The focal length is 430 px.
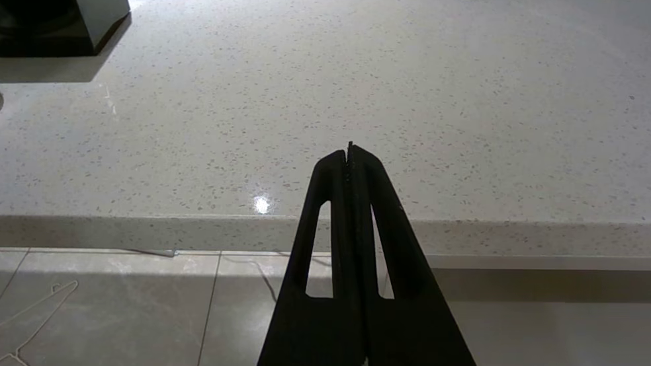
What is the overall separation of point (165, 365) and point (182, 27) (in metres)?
0.701

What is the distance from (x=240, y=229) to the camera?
29.8cm

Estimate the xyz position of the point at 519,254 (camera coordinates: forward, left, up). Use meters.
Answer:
(0.305, -0.136, -0.051)

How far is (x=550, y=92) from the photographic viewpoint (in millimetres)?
387

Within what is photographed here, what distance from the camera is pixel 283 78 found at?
397 millimetres

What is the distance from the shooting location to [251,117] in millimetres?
359

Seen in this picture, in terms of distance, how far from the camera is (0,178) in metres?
0.316

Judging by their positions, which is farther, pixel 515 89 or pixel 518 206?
pixel 515 89

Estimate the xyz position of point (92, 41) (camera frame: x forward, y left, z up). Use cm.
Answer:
(43.7, 24.2, 14.7)

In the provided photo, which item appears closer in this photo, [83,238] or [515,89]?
[83,238]

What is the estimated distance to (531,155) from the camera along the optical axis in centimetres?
32.9

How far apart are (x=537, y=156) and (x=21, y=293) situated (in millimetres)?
1267

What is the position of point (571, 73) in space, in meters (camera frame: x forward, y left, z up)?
(0.412, -0.234, 0.104)

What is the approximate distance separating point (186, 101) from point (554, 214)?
0.999 feet

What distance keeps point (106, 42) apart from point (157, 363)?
680 millimetres

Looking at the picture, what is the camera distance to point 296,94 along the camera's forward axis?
37.8 cm

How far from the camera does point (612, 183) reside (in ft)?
1.020

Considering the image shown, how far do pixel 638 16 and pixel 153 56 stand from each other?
550 millimetres

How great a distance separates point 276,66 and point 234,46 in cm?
6.3

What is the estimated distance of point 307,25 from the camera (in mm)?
471
